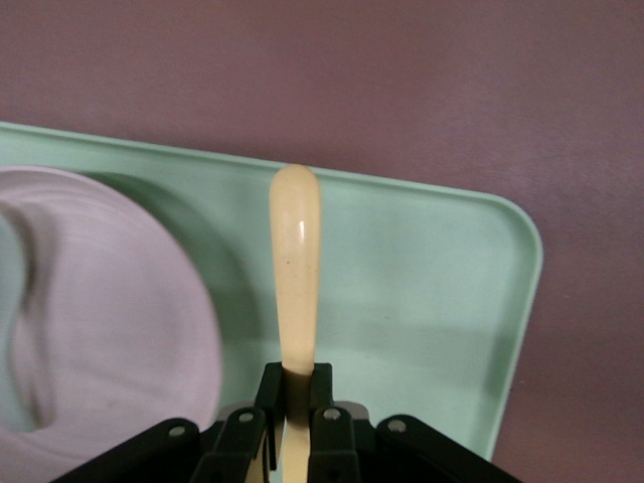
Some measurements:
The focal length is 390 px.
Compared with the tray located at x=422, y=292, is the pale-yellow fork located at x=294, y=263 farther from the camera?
no

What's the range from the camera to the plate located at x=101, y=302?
Depth: 22.8 cm.

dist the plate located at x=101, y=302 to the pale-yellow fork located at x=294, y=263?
Just about 16.7 cm.

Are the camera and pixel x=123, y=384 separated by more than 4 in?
yes

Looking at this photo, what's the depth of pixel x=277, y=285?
12.8 cm from the camera.

